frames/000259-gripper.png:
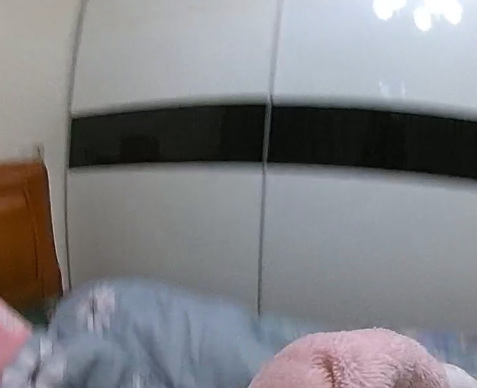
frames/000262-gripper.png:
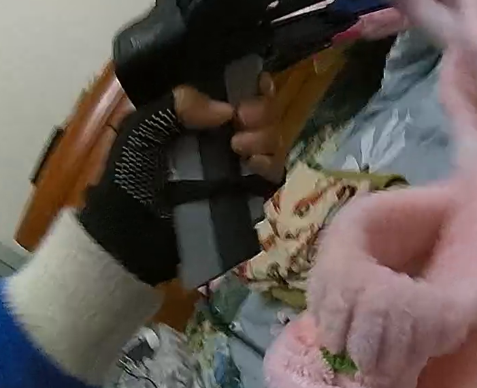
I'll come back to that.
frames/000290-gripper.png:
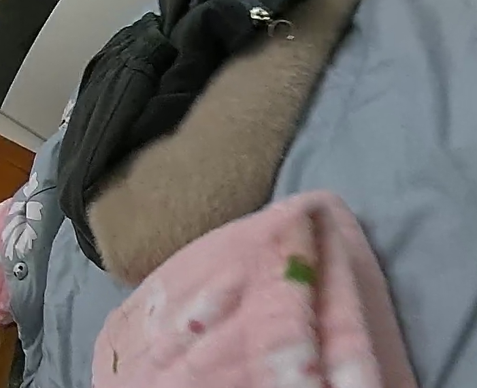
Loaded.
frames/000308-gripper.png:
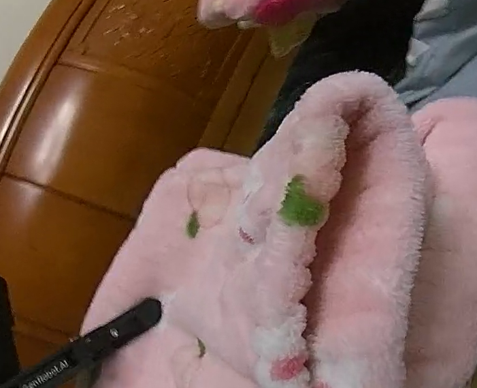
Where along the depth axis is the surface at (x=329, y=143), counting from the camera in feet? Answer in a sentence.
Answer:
The surface at (x=329, y=143) sits about 0.3 ft away.
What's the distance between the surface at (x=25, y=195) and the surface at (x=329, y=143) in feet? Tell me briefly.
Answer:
Looks like 2.7 ft.
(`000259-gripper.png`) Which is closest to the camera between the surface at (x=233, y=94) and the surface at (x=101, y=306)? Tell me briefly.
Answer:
The surface at (x=101, y=306).
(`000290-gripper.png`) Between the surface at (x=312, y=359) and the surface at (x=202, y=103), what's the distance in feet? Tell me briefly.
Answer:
Around 0.7 ft, point to point.
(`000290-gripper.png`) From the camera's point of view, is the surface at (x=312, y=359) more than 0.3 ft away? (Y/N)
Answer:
Y
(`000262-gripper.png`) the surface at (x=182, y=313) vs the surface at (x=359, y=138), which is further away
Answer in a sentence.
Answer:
The surface at (x=182, y=313) is more distant.
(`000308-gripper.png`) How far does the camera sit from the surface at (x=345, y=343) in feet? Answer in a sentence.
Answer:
It's about 0.3 ft away.
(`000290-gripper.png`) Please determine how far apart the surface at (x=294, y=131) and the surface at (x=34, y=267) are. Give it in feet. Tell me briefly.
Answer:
Just about 2.1 ft.
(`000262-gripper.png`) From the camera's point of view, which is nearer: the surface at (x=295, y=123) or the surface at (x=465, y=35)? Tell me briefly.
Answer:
The surface at (x=465, y=35).
